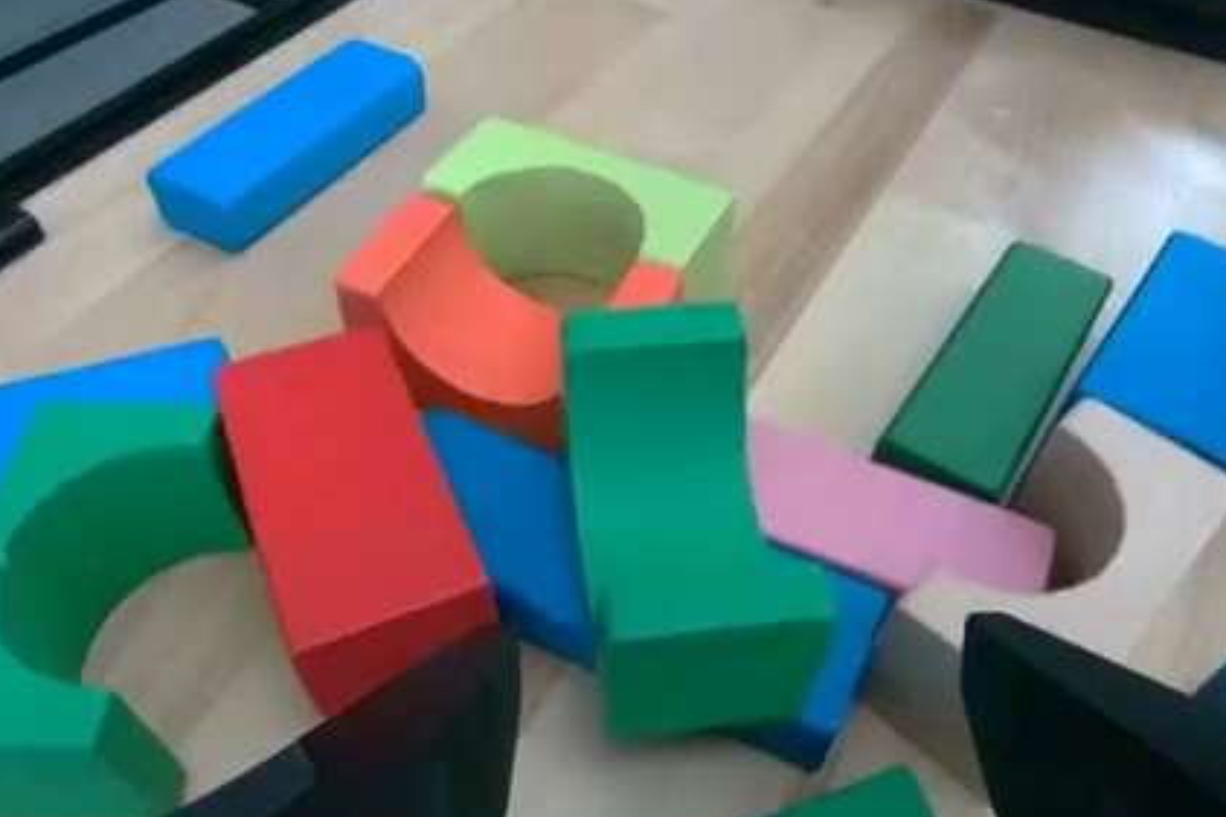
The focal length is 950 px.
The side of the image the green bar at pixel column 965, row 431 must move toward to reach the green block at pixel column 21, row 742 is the left.
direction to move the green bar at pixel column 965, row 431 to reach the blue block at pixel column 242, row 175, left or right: left
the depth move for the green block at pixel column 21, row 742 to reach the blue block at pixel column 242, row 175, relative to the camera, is farther
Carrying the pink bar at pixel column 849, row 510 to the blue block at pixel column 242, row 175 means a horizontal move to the left in the frame.
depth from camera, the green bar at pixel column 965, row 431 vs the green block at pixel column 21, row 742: farther
